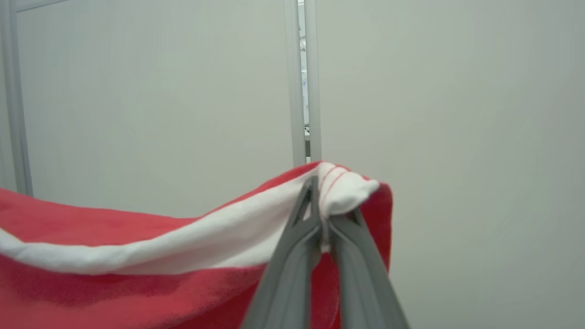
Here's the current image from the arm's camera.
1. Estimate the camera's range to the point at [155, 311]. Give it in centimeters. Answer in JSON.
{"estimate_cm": 12.4}
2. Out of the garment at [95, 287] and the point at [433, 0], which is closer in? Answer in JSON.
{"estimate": "garment at [95, 287]"}
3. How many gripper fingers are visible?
Two fingers
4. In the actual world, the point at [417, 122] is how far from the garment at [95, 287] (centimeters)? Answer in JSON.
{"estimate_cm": 74.1}
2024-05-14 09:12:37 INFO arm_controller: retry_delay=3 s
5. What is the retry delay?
The retry delay is 3 s.
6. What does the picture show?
A grey gripper holds a piece of red and white fabric in front of pale wall panels.
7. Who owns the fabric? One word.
Unknown
